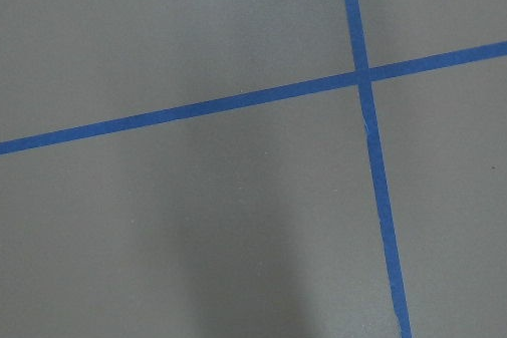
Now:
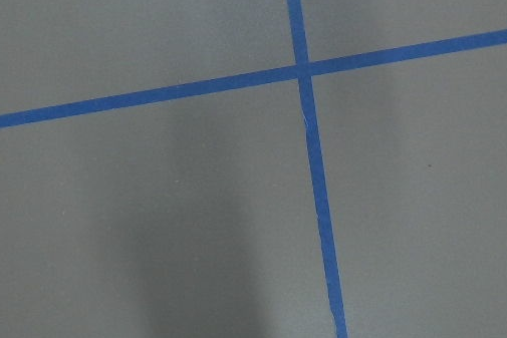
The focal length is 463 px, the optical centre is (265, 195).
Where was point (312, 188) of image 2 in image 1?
[374, 192]
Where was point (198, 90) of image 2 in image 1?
[259, 99]
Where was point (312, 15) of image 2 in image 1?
[371, 21]
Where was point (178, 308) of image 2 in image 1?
[244, 311]
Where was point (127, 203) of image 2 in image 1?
[192, 210]
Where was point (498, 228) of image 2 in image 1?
out of view
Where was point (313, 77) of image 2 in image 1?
[373, 83]
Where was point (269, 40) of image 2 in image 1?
[329, 48]
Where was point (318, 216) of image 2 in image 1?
[381, 220]
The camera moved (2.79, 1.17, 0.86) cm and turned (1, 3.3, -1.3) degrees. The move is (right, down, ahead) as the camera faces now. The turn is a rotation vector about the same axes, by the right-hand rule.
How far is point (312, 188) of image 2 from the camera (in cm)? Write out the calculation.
Match in image 1: (374, 192)
Lens distortion: small
With the camera's turn undone = (374, 192) rotated by (-1, -3.3, 1.3) degrees = (346, 202)
Parallax in x = 346 - 312 = 34 px
Pixels from centre = 346 - 265 = 81 px
Depth = (focal length × move right - pixels from centre × move ahead) / parallax = (463 × 2.79 - 81 × 0.86) / 34 = (1291.77 - 69.66) / 34 = 1222.11 / 34 = 35.9 cm
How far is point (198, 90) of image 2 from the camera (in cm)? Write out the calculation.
Match in image 1: (259, 99)
Lens distortion: small
With the camera's turn undone = (259, 99) rotated by (-1, -3.3, 1.3) degrees = (234, 107)
Parallax in x = 234 - 198 = 36 px
Pixels from centre = 234 - 265 = -31 px
Depth = (focal length × move right - pixels from centre × move ahead) / parallax = (463 × 2.79 - (-31) × 0.86) / 36 = (1291.77 - (-26.66)) / 36 = 1318.43 / 36 = 36.6 cm
